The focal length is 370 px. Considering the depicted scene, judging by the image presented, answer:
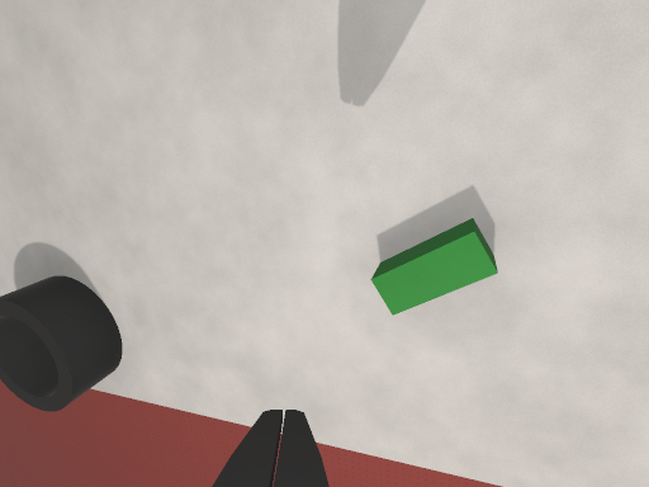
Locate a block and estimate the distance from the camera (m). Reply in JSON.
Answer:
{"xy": [435, 268], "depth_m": 0.187}

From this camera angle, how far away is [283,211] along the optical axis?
23.6 cm

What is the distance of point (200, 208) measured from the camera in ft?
0.842

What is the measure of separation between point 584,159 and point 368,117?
0.348ft

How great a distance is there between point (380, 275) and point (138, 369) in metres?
0.257

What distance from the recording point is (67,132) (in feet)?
0.903

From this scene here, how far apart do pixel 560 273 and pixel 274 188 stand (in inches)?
6.57

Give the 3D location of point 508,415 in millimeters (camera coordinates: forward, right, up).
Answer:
(228, 113, -105)

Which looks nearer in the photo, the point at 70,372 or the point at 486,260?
the point at 486,260

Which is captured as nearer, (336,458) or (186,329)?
(186,329)

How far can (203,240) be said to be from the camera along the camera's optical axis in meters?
0.264

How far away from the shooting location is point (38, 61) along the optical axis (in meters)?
0.264

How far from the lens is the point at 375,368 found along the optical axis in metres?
0.249

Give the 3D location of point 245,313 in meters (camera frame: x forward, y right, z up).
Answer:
(0.272, -0.058, -0.052)

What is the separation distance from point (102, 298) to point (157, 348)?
2.56 inches

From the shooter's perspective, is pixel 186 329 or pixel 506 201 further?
pixel 186 329

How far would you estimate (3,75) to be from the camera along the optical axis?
279 mm

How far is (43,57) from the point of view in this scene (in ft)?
0.858
